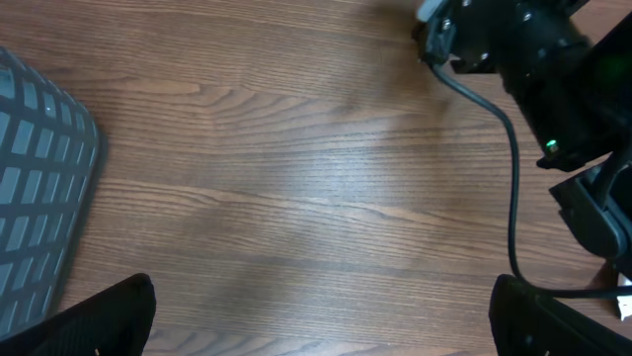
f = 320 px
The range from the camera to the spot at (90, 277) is 13.9 in.
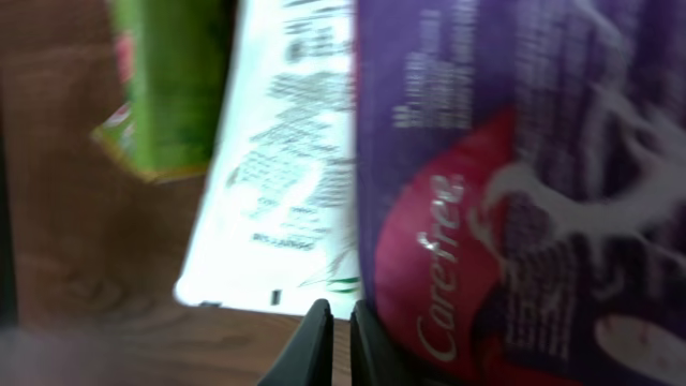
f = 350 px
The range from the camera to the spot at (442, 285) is 2.9 in.
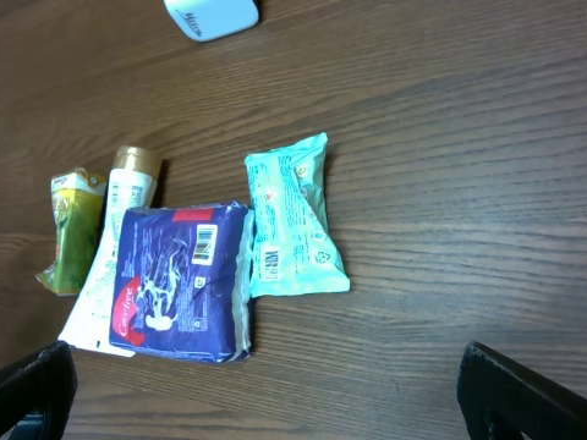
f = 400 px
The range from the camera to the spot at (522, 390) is 2.9 in.
